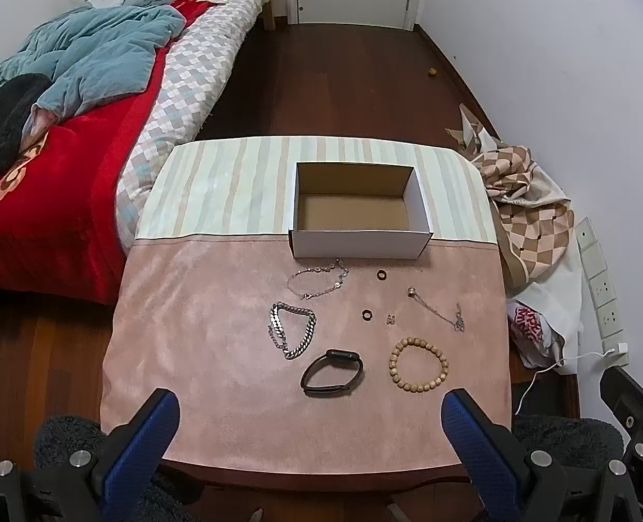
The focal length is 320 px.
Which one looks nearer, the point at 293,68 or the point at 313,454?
the point at 313,454

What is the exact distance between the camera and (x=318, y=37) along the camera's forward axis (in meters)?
1.720

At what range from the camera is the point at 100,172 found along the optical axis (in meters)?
0.445

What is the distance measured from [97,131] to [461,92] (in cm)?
165.4

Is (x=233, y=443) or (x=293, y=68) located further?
(x=293, y=68)

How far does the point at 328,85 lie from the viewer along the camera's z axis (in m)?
1.401

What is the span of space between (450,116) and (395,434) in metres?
1.464

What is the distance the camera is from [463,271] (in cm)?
43.3

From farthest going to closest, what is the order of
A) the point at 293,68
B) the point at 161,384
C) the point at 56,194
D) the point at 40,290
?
1. the point at 293,68
2. the point at 40,290
3. the point at 56,194
4. the point at 161,384

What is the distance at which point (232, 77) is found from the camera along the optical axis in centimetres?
144.1

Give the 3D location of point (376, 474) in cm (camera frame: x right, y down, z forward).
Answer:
(6.8, 24.5, 30.3)

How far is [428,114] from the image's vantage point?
1.321 metres

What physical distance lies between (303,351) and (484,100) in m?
1.478

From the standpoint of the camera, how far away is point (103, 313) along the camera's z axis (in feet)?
2.676

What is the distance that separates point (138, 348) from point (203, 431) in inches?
5.67

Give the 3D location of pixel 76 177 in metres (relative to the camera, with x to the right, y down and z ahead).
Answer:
(-0.445, -0.170, 0.442)

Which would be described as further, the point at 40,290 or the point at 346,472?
the point at 40,290

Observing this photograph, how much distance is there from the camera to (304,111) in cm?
128.3

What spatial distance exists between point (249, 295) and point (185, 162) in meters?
0.300

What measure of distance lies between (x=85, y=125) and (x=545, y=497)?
84.9cm

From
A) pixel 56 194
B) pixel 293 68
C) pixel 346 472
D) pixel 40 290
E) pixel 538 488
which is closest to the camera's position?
pixel 538 488

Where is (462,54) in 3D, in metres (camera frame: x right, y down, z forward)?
(0.765, -1.149, 1.337)

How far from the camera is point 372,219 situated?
46.6 centimetres
